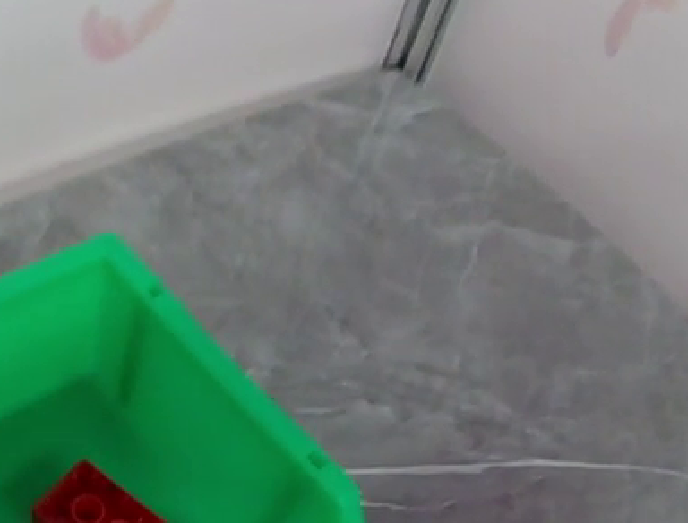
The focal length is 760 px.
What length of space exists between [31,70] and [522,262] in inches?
13.02

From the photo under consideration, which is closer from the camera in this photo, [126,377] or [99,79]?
[126,377]

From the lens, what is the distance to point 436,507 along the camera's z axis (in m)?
0.34

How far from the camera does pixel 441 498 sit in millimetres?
347

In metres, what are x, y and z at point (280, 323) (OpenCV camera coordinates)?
(-0.033, 0.032, 0.391)

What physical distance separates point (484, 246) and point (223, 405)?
274 mm

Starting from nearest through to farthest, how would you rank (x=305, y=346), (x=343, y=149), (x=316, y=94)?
(x=305, y=346), (x=343, y=149), (x=316, y=94)

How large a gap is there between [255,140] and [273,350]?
0.17 metres

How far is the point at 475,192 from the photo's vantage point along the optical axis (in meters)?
0.53

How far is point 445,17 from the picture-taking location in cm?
62.8

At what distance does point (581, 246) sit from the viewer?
532 millimetres

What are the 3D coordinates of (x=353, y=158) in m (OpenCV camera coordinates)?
(0.007, -0.070, 0.514)

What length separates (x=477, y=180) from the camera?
0.55 meters

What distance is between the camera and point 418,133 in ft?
1.85

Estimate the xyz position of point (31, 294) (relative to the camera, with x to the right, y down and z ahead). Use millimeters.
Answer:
(-116, 12, 261)

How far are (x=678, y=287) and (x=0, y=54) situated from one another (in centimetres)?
53.5

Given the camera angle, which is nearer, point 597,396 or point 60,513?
point 60,513

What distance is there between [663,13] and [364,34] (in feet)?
0.83

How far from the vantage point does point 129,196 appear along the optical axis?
42.1 cm

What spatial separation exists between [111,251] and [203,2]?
231mm

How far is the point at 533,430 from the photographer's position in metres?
0.39

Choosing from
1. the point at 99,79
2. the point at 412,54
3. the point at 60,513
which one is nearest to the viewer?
the point at 60,513

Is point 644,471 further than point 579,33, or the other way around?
point 579,33
